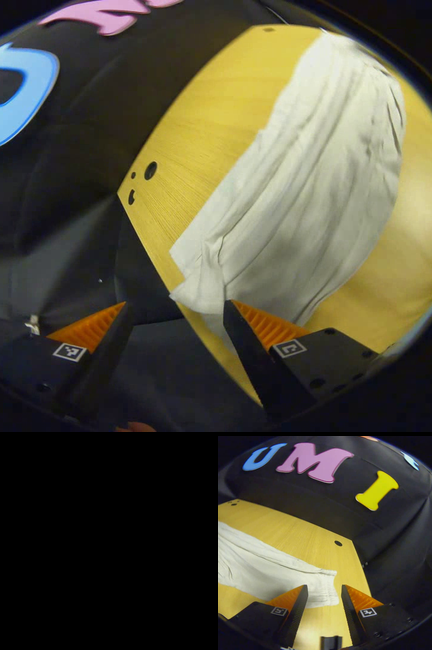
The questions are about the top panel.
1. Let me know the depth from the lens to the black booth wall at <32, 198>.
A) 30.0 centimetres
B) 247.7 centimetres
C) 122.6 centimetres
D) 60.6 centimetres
A
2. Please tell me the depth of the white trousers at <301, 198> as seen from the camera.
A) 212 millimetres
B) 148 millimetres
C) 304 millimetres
A
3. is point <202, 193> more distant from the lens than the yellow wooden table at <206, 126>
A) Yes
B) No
B
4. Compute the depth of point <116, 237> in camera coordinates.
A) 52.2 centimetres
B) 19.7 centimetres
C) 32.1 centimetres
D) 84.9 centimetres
A
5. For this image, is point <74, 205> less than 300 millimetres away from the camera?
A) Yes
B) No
B
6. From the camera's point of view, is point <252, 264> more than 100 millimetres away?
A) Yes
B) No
A
